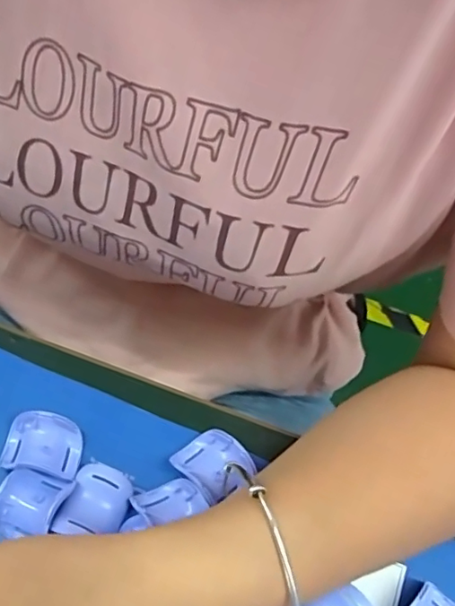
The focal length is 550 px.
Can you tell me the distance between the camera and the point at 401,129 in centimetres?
20.0

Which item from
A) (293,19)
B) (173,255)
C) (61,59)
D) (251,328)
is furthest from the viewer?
(251,328)

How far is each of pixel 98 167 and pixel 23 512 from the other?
6.13 inches

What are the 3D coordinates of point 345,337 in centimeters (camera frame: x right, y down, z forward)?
(8.8, 3.1, 44.7)

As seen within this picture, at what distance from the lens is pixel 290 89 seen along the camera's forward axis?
0.647 ft

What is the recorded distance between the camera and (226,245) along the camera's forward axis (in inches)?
9.08

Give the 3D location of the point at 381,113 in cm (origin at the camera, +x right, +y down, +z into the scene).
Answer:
(4.6, -5.6, 19.6)

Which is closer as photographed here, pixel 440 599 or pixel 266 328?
pixel 440 599

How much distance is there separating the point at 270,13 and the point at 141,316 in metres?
0.208

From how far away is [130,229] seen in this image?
9.62 inches

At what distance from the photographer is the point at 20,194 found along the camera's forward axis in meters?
0.242

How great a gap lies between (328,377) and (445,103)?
265mm

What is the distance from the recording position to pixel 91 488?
0.791 feet

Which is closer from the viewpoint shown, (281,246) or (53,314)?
(281,246)

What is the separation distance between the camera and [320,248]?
0.759 feet

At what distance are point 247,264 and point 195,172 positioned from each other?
0.137 feet

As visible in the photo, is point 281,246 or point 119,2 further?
point 281,246

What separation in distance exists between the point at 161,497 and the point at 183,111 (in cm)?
16.7

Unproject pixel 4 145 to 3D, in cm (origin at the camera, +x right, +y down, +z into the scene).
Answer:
(-9.2, -6.3, 22.9)

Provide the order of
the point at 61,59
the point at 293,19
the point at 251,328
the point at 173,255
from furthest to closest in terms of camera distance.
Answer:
the point at 251,328, the point at 173,255, the point at 61,59, the point at 293,19

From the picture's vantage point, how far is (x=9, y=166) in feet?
0.766

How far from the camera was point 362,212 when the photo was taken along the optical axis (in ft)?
0.722

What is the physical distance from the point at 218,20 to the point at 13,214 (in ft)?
0.405
